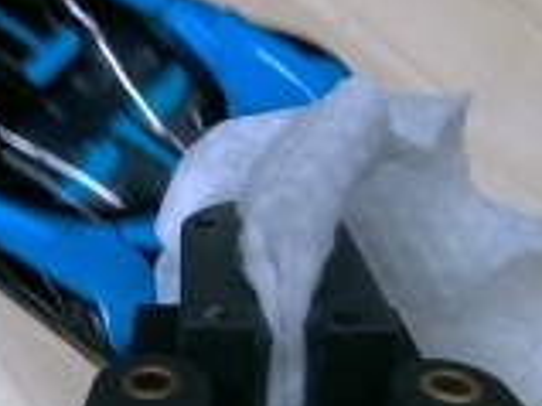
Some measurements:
> What is the Euclidean distance between the soft crumpled tissue wipe at pixel 465,261 and the spot at 414,32?
(1) 7.4 cm
(2) 4.3 cm
1
> What is the Euclidean distance between the spot at 144,189 and the spot at 383,162?
(1) 6.0 cm
(2) 9.0 cm
(3) 4.0 cm
(4) 2.7 cm
3
> What is the Euclidean distance between the spot at 59,349 and the spot at 76,35?
(1) 3.0 cm
(2) 5.9 cm
(3) 11.3 cm
2
> What is the Euclidean distance between the spot at 216,52 and the spot at 311,394?
(1) 7.8 cm
(2) 15.4 cm
1
> How far into the scene is the soft crumpled tissue wipe at pixel 465,261, counting from the camera?
(1) 6.3 cm
(2) 10.6 cm
2
